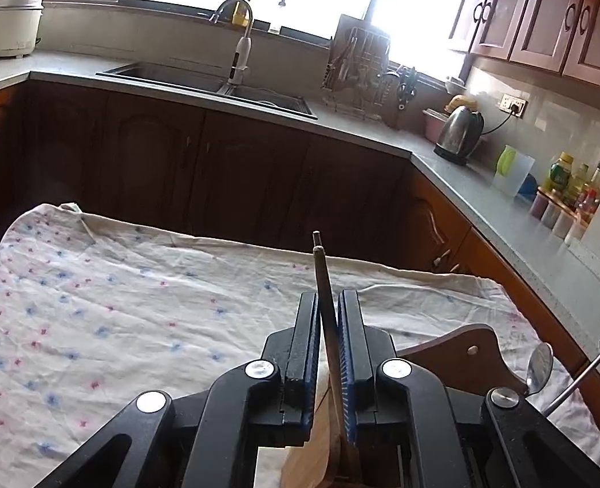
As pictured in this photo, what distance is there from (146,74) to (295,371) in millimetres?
1446

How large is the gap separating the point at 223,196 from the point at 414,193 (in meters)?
0.64

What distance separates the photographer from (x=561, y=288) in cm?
55.6

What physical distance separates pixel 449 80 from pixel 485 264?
1306mm

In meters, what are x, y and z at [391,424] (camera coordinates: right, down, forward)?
(0.018, 0.039, 0.066)

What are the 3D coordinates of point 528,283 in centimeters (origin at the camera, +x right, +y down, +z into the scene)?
(45.0, 8.8, 59.5)

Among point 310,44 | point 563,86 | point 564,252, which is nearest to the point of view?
point 564,252

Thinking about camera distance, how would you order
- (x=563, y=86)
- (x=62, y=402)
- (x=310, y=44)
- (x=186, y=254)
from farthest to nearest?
(x=310, y=44), (x=563, y=86), (x=186, y=254), (x=62, y=402)

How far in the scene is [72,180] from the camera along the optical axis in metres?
1.09

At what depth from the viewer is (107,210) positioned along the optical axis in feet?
3.84

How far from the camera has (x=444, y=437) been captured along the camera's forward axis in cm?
5.5

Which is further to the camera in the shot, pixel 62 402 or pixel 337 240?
pixel 337 240

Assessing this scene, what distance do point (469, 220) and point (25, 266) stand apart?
903mm

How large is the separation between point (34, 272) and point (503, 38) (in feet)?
5.15

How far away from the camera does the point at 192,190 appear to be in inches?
46.12

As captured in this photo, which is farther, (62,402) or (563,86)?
(563,86)

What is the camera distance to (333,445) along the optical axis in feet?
0.48

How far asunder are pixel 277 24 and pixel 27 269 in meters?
1.52

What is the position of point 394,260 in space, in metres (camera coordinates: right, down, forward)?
(0.320, 0.060, 1.178)

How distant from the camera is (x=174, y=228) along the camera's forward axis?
1246 millimetres

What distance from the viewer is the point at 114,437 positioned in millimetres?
55

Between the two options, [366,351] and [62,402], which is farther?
[62,402]

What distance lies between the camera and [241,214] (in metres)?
1.24
